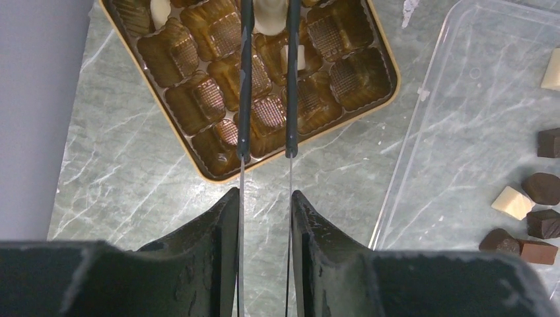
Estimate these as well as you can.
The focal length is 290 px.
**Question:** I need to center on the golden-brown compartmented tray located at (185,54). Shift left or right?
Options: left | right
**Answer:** left

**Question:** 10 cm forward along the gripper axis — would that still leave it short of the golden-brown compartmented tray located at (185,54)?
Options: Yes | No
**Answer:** Yes

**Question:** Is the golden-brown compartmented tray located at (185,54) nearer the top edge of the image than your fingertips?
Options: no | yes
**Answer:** yes

